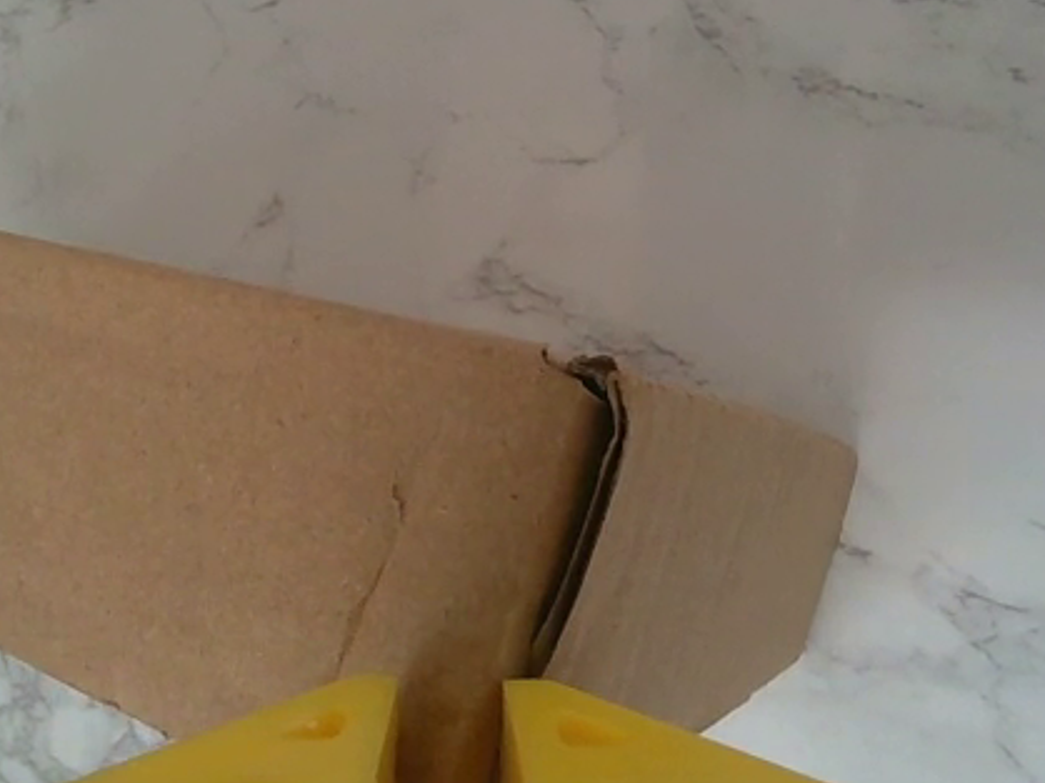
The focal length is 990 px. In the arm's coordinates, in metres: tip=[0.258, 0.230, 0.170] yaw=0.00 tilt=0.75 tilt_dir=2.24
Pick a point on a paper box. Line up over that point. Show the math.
Paper box: at (98, 466)
Going straight down, the gripper lands at: (453, 728)
Offset right in the picture ≈ -0.051 m
Offset up in the picture ≈ 0.024 m
Picture right, in the arm's axes = (cos(yaw), sin(yaw)) = (cos(0.00), sin(0.00)) = (1.000, 0.000)
Picture up, in the arm's axes = (-sin(yaw), cos(yaw)) = (0.000, 1.000)
Move = offset right × picture right + offset up × picture up = -0.051 × (1.000, 0.000) + 0.024 × (0.000, 1.000) = (-0.051, 0.024) m
New position = tip + move = (0.258, 0.230) + (-0.051, 0.024) = (0.207, 0.254) m
Length of the move = √((-0.051)² + 0.024²) = 0.056 m
Lined up before the move (within 0.02 m)? 0.056 ≥ 0.02, so no
